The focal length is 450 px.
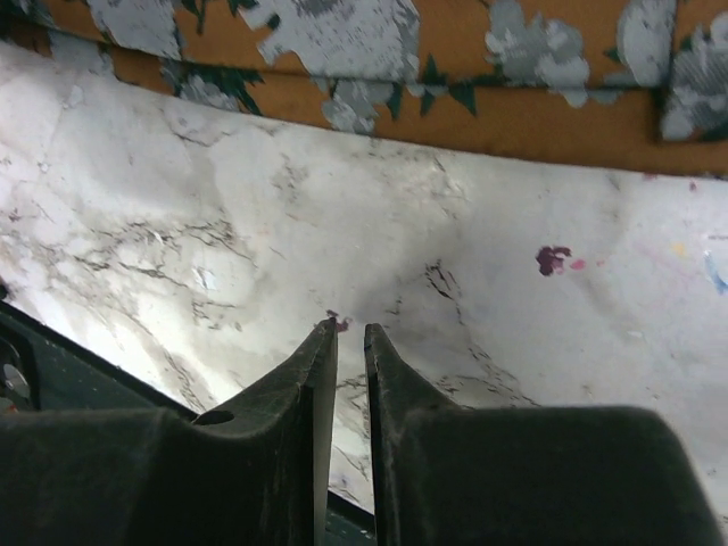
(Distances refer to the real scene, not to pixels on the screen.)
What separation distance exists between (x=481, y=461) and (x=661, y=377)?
0.112m

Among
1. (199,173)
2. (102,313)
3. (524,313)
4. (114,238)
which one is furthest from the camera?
(102,313)

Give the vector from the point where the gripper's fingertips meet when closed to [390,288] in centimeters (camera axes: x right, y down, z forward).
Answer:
(1.4, -1.5, 0.0)

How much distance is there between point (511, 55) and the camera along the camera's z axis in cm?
9.7

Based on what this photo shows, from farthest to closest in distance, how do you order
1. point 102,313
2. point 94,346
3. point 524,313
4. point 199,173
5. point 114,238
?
1. point 94,346
2. point 102,313
3. point 114,238
4. point 199,173
5. point 524,313

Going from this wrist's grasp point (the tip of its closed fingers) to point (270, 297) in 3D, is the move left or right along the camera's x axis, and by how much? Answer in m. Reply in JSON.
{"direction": "left", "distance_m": 0.033}

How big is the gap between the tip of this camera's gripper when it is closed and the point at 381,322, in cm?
1.3

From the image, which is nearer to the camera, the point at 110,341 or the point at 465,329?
the point at 465,329

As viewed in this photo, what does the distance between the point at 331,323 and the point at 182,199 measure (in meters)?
0.083

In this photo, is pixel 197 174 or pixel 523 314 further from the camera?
pixel 197 174

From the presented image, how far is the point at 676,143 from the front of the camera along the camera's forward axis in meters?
0.092

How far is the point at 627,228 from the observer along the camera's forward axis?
109mm

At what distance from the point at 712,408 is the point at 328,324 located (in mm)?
110

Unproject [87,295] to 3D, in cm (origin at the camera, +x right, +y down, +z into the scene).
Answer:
(-15.9, 1.1, 25.1)

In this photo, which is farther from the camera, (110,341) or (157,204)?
(110,341)

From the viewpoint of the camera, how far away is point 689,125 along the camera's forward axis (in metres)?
0.088

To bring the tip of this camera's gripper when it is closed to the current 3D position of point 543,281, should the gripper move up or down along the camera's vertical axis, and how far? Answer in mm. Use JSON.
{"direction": "up", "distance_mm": 18}

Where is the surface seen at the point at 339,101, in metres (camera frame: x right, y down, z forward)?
(-0.008, -0.049, 0.125)

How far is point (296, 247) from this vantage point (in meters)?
0.163

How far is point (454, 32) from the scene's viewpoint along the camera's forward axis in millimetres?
100

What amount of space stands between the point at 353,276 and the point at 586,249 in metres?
0.074

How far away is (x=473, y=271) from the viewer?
0.133 meters

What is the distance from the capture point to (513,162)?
0.381ft

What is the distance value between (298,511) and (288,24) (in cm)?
11.6

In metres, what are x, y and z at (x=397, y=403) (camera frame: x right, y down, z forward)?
(0.006, 0.024, 0.083)

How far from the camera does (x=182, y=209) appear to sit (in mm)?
185

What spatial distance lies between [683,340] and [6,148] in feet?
1.017
